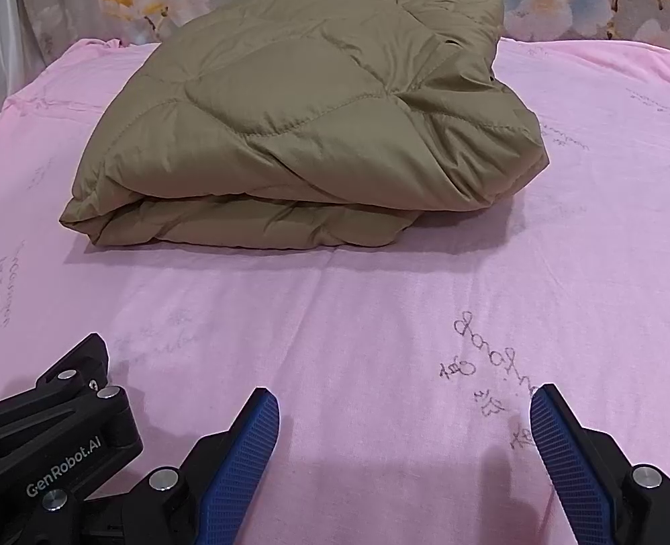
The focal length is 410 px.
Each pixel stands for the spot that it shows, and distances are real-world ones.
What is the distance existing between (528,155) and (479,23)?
14.7 cm

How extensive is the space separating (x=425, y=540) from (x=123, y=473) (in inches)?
4.59

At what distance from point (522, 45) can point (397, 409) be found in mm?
563

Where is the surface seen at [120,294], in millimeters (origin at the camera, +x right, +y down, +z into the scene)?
(-121, 11, 211)

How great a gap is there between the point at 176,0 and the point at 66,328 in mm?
645

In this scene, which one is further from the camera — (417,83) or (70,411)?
(417,83)

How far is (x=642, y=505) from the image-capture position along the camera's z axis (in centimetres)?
5.4

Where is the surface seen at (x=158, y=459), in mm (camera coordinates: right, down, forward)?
(-71, 71, 140)

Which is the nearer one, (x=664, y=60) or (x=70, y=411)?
(x=70, y=411)

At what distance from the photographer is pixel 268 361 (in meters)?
0.17

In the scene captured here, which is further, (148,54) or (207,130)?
(148,54)

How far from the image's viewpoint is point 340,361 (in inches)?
6.38

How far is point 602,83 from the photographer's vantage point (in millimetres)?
390

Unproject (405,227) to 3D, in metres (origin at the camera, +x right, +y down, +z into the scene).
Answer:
(0.038, -0.024, 0.219)

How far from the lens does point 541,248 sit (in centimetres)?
19.6

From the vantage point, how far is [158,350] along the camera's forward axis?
179 millimetres

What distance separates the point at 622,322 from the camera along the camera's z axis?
0.499 feet

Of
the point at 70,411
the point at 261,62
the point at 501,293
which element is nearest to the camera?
the point at 70,411

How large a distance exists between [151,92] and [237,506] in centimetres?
22.2

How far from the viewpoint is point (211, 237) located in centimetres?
21.8

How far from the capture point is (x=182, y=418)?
152mm

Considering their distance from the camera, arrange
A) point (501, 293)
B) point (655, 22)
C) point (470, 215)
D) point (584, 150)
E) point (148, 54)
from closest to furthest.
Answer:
point (501, 293)
point (470, 215)
point (584, 150)
point (655, 22)
point (148, 54)

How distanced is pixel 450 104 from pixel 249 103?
9.2 centimetres
